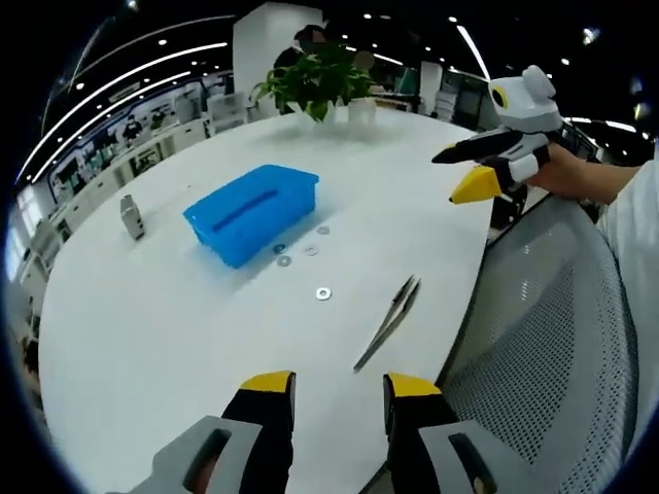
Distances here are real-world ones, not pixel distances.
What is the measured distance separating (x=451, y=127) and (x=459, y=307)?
142.1 centimetres

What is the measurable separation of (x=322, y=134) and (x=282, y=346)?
2.299 ft

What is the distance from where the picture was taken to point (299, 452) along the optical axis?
121 millimetres

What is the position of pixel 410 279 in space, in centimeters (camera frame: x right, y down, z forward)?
(7.7, 1.2, 23.4)

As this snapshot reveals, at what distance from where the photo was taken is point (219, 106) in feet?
6.232

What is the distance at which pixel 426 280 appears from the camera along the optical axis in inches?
9.34

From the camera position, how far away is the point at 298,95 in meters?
0.491

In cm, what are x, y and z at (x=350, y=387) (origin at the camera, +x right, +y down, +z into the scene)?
(0.7, 9.8, 16.1)

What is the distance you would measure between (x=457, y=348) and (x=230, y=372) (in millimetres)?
225

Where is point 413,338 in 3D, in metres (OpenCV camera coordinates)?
(0.068, 0.066, 0.191)

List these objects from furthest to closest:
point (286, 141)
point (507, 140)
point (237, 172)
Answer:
1. point (286, 141)
2. point (237, 172)
3. point (507, 140)

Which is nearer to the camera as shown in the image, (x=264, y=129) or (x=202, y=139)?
(x=264, y=129)

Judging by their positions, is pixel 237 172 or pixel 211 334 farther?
pixel 237 172

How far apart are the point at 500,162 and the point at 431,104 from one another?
6.214m

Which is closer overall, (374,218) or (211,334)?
(211,334)

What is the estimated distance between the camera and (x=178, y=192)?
0.387m

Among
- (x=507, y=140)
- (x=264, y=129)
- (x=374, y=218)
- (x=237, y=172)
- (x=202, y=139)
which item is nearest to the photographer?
(x=507, y=140)

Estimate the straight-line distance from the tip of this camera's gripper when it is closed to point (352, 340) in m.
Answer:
0.075

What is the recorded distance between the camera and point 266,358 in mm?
174

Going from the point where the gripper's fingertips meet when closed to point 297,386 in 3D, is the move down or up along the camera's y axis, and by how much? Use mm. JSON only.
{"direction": "down", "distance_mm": 39}

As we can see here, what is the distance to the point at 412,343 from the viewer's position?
187mm

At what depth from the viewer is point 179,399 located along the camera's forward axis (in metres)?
0.133

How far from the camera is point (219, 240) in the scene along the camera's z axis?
0.200 m

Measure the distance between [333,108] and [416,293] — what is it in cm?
63.5

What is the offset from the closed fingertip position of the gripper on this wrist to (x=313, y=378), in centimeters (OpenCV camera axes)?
(-2.7, 3.3, 4.9)

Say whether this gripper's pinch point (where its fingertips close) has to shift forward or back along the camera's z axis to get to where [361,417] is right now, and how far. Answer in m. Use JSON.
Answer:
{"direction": "forward", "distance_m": 0.028}

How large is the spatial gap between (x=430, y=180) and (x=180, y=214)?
1.702 feet
